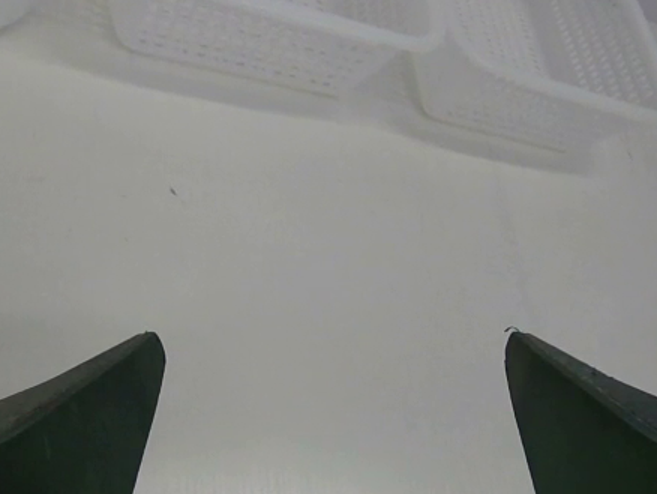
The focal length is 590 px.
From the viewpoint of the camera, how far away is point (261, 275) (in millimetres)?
414

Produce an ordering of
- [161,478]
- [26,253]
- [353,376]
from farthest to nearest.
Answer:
[353,376] → [26,253] → [161,478]

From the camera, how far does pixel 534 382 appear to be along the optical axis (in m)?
0.126

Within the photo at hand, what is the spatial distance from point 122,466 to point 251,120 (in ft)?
1.278

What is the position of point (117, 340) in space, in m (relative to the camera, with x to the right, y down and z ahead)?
(-0.130, 0.057, 0.354)

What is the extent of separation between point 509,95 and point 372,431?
0.984ft

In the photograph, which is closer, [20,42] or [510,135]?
[20,42]

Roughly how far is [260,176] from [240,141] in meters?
0.033

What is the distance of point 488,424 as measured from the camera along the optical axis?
0.427 metres

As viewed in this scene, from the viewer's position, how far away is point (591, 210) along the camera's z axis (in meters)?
0.607

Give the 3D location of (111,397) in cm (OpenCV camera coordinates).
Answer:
(-4.4, 3.0, 11.5)

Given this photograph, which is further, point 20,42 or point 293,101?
point 293,101

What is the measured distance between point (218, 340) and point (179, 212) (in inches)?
3.81

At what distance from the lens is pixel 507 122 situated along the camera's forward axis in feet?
1.819

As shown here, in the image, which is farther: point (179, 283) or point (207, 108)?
point (207, 108)

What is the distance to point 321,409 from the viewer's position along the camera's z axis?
38.3 cm

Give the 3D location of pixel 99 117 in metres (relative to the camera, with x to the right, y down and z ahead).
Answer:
(-0.166, -0.092, 0.425)

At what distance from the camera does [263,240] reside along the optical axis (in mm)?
429

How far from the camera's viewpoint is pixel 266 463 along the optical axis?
35.2cm

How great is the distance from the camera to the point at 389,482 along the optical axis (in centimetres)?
37.7

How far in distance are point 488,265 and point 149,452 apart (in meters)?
0.314

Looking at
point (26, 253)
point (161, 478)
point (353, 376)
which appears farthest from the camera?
point (353, 376)

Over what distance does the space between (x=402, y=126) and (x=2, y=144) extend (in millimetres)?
328
